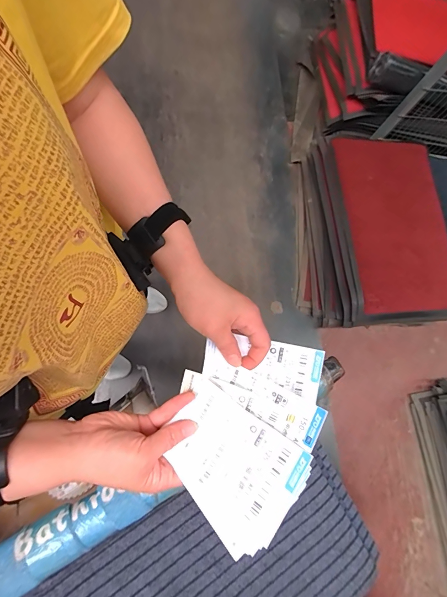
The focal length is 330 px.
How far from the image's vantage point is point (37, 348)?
219mm

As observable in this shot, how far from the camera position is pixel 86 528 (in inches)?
17.37

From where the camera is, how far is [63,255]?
0.22 metres

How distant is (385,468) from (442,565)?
1.527ft

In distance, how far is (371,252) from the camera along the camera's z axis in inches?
56.73

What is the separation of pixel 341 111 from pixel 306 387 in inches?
70.03

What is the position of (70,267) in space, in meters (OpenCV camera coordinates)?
(-0.110, -0.022, 0.236)

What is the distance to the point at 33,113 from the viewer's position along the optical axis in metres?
0.18

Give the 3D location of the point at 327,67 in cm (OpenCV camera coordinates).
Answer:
(58.6, -130.1, 184.9)

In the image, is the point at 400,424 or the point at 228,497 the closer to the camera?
the point at 228,497

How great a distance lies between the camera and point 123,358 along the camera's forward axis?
135.0 cm

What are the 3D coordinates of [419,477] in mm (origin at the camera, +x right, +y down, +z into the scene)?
(898, 822, 1507)

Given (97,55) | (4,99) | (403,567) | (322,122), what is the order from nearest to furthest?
(4,99)
(97,55)
(403,567)
(322,122)

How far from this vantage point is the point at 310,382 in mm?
373

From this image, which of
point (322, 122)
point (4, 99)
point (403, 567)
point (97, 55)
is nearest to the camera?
point (4, 99)

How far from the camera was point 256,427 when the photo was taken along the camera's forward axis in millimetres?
321

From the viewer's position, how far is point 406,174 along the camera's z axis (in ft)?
5.20

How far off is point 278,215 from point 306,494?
4.090 ft

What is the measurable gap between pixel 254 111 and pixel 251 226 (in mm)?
787

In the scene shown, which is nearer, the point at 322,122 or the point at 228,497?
the point at 228,497

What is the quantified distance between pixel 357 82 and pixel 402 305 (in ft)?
3.58

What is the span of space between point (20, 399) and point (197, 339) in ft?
3.65

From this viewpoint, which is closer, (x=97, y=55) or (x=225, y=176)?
(x=97, y=55)
